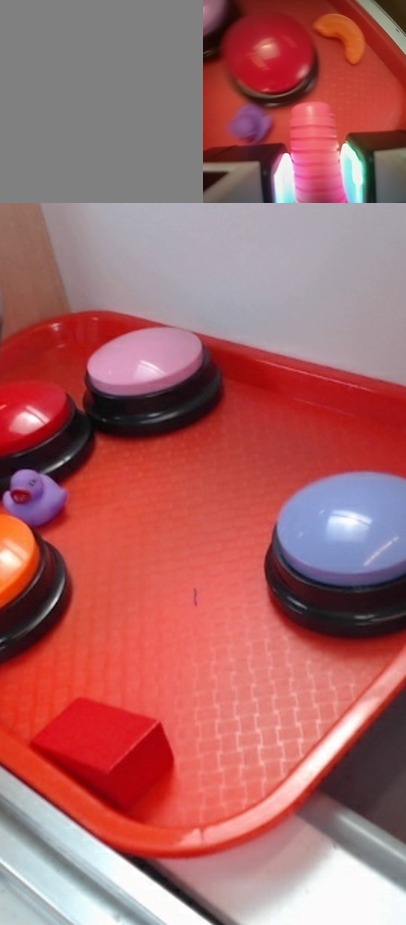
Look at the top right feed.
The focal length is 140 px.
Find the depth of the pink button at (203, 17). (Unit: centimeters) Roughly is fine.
The pink button at (203, 17) sits about 11 centimeters away.
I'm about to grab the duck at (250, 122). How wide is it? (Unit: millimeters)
30 millimeters wide.
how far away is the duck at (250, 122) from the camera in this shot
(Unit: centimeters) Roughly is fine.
It's about 11 centimeters away.
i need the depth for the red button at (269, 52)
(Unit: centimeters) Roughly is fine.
Its depth is about 11 centimeters.
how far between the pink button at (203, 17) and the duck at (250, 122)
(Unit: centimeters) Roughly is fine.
Best guess: 10 centimeters.
